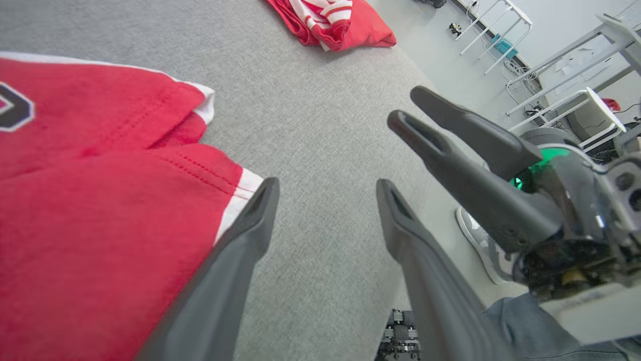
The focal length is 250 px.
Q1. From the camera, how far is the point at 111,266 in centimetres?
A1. roughly 7.8 cm

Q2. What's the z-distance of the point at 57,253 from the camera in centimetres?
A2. roughly 6.8 cm

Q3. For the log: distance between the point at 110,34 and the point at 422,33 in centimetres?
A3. roughly 222.6 cm

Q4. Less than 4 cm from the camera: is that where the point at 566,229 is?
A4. no

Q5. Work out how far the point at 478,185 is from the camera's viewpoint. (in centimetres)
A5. roughly 9.7 cm

